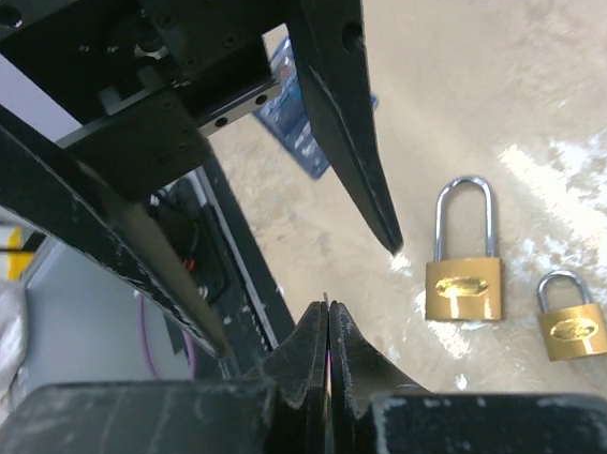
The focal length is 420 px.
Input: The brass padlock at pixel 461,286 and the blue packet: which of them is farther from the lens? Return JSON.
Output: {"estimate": "blue packet"}
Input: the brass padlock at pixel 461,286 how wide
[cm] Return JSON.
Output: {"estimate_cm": 4.6}
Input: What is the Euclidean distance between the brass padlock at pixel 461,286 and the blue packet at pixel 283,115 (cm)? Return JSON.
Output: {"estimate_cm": 29.4}
